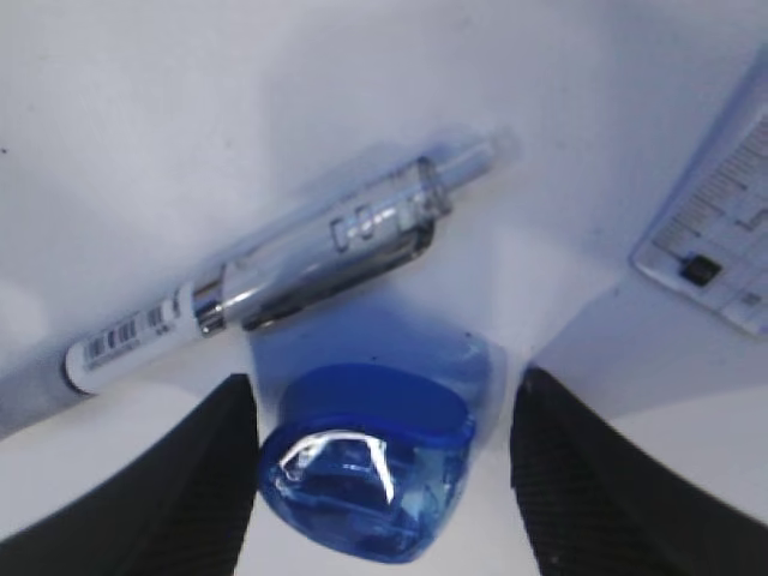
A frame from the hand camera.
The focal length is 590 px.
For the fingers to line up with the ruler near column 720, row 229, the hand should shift 5.6cm right.
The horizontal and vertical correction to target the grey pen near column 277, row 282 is 1.8cm left and 2.7cm up.
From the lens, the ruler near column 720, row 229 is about 9.8cm away.
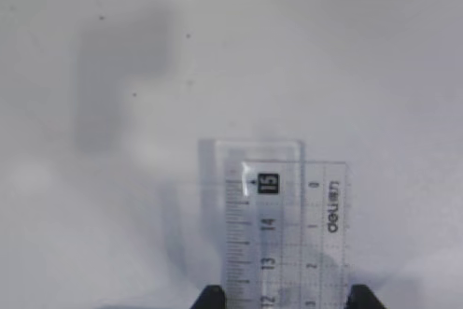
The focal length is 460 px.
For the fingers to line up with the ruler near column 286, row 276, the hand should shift 0.1cm right.
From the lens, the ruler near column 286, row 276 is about 12.6cm away.
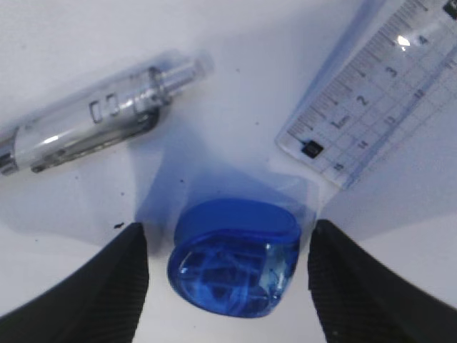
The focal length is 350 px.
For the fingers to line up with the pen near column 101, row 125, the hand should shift 3.3cm left.
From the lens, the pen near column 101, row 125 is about 9.3cm away.
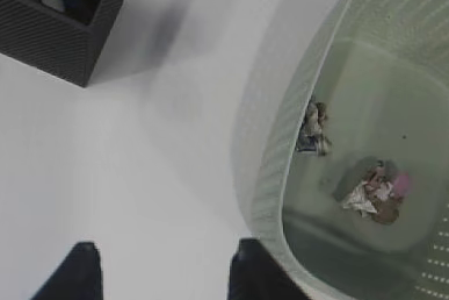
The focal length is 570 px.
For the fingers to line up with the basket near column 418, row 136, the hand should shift 18.8cm right.
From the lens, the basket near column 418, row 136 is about 41.3cm away.
